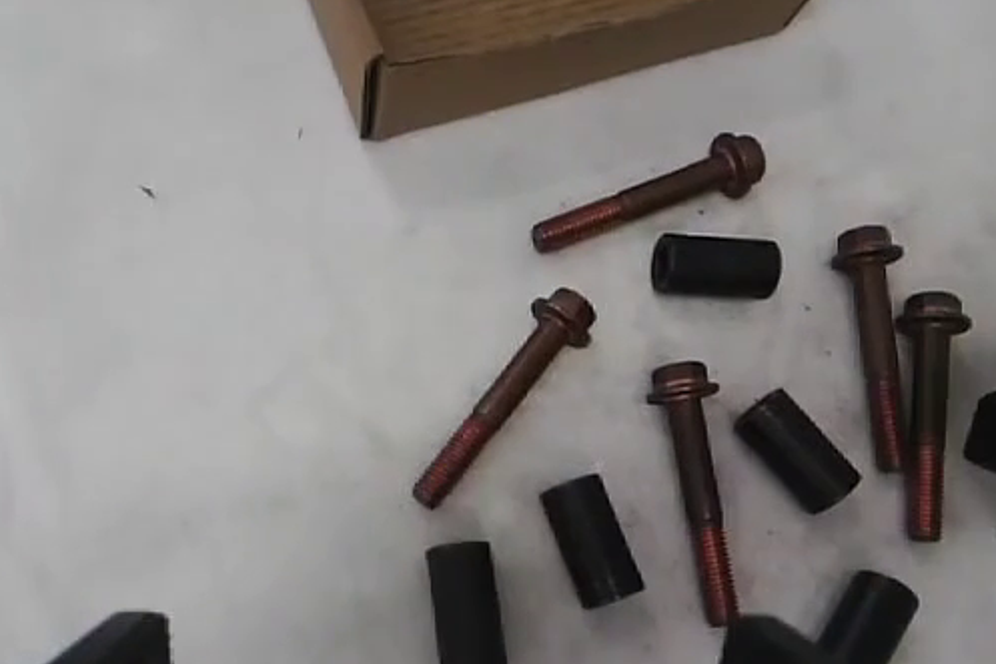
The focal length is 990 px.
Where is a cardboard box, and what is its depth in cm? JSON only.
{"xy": [485, 61], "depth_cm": 27.1}
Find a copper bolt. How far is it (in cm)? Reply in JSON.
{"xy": [566, 313], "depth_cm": 27.5}
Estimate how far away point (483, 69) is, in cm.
27.4
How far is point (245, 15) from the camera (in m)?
0.30
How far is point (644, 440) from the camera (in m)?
0.29
